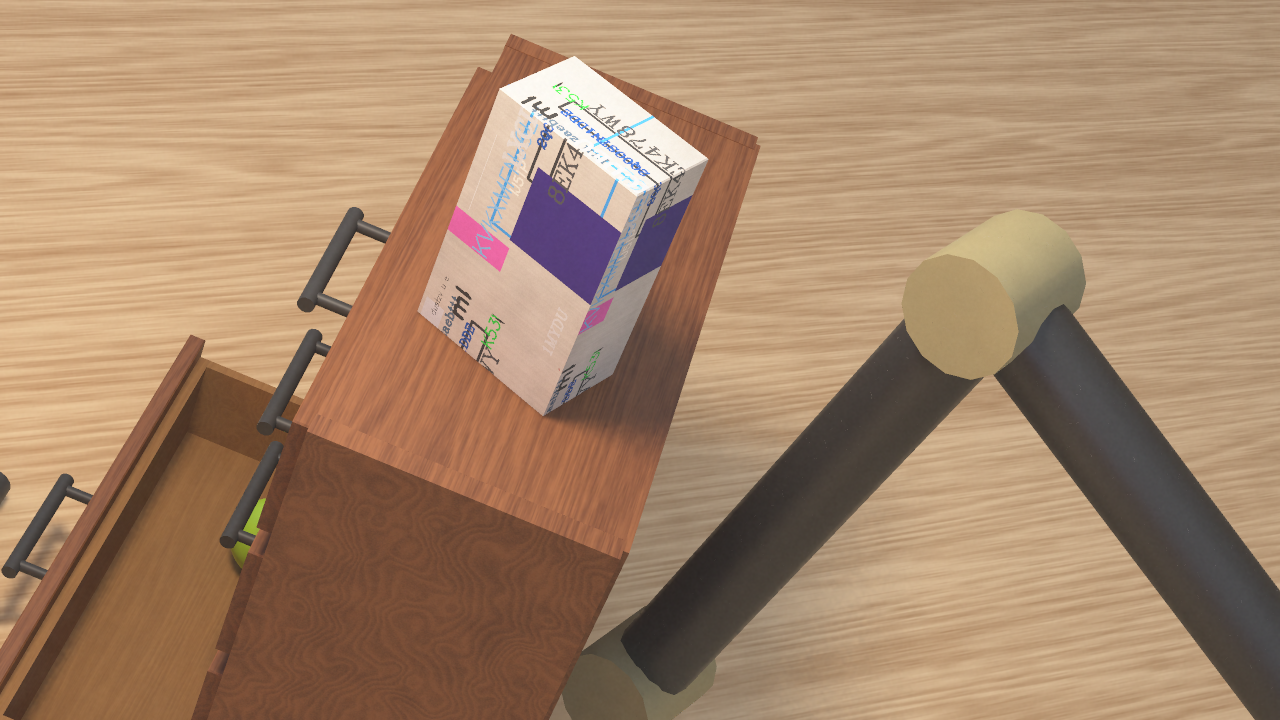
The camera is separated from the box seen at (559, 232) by 1.32 metres.
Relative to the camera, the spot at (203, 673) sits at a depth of 1.71 metres.
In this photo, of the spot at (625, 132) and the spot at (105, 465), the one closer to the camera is the spot at (625, 132).
